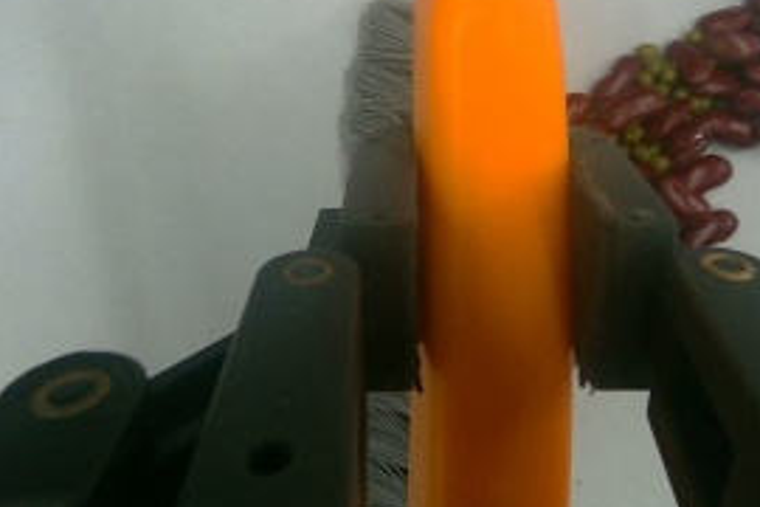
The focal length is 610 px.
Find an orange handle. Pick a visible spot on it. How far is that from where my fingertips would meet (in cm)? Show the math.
Where the fingertips would meet: pixel (483, 218), depth: about 11.2 cm
Orange handle: pixel (491, 409), depth: about 8.3 cm
Ahead = object depth - fingertip depth = 8.3 - 11.2 = -2.9 cm
Right of the fingertips: about -0.1 cm
Down from the fingertips: about 2.4 cm
Straight-line distance = sqrt(ahead^2 + right^2 + down^2) = sqrt((-2.9)^2 + (-0.1)^2 + 2.4^2) = 3.8 cm
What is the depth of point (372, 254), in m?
0.074
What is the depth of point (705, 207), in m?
0.151
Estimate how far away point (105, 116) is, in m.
0.151
